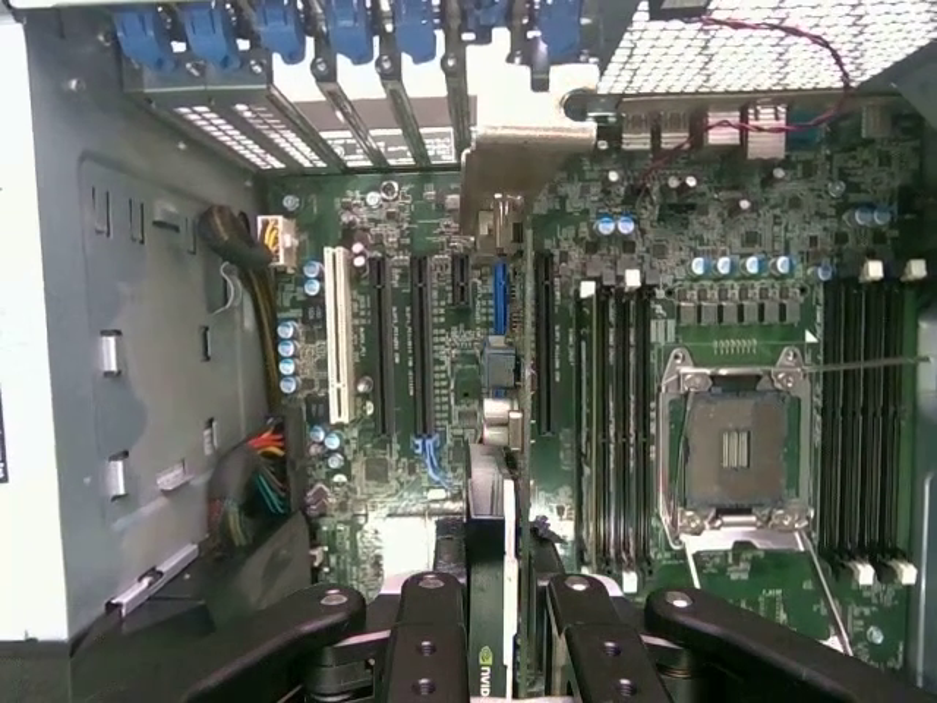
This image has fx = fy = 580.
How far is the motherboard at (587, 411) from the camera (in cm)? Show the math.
True size ≈ 30.4 cm
Opposite edges: (308, 431), (912, 388)
Size in the image = √((912 - 308)² + (431 - 388)²) = 606 px
Depth = focal length · true size / size in the image = 580 · 30.4 / 606 = 29.1 cm
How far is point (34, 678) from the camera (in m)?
0.15
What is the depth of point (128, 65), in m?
0.18
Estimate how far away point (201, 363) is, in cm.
23.2
